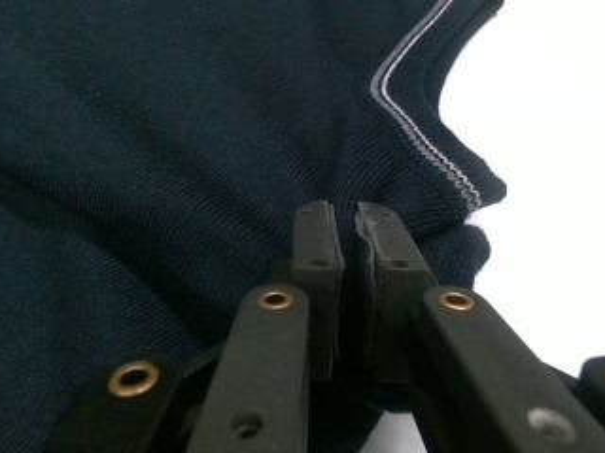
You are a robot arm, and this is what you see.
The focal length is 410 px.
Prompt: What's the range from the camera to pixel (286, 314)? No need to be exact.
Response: 7 cm.

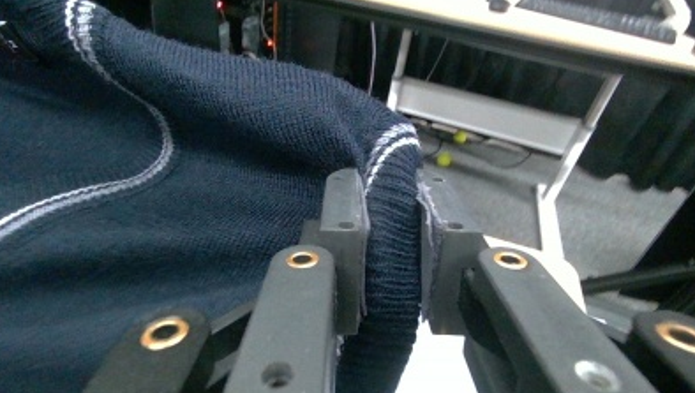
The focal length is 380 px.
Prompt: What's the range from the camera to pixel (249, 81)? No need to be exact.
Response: 15 cm.

